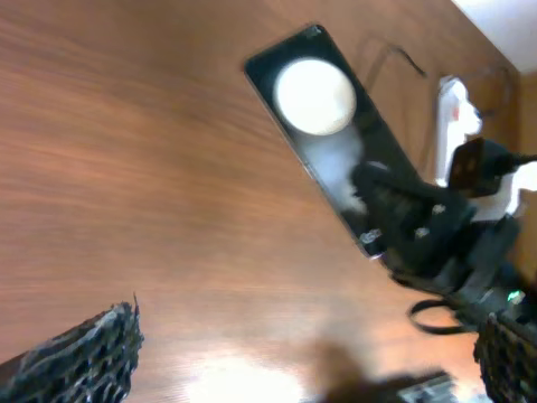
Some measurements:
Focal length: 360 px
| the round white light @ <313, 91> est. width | 5.6 centimetres |
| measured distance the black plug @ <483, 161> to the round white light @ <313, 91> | 13.9 centimetres |
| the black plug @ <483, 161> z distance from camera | 27.5 centimetres |
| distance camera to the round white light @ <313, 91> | 25.0 centimetres |
